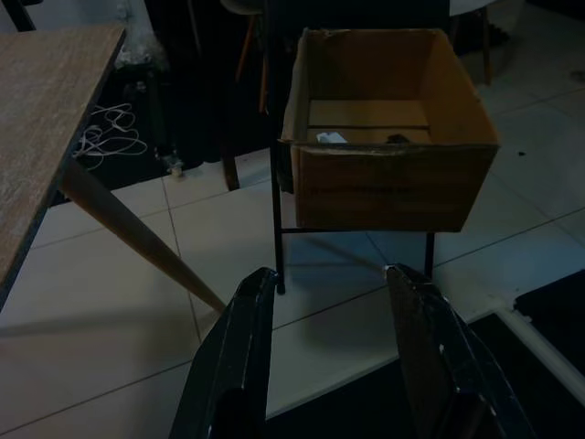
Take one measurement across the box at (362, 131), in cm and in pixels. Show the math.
Actual size: about 31.2 cm
Opposite edges: (282, 131), (494, 131)
Size in the image = 494 - 282 = 212 px
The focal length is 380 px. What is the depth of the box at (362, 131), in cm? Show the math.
Depth = focal length * actual size / size in the image = 380 * 31.2 / 212 = 55.9 cm
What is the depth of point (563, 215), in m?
1.16
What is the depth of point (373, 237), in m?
1.10
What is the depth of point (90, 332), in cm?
93.6
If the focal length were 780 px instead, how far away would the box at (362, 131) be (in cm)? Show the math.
Depth = focal length * actual size / size in the image = 780 * 31.2 / 212 = 114.8 cm
